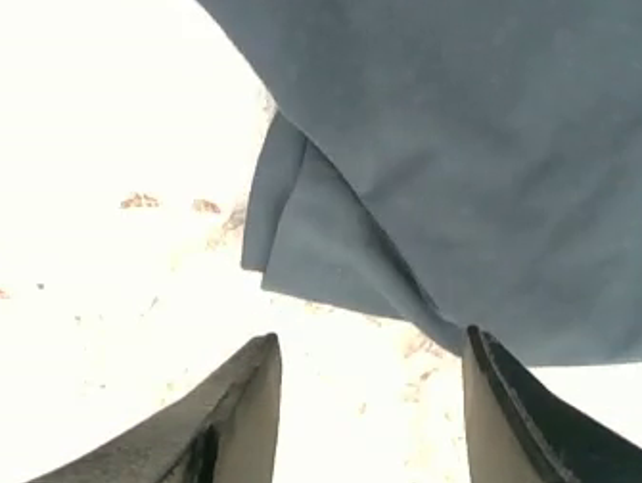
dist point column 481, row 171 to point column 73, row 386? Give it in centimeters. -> ~16.2cm
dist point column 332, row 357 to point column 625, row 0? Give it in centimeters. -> ~14.6cm
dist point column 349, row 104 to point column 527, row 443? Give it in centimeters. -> ~14.4cm
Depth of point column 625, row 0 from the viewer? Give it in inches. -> Approximately 7.7in.
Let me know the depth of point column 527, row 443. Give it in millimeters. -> It's 87mm away.
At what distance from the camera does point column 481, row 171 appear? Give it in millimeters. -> Looks like 224mm.
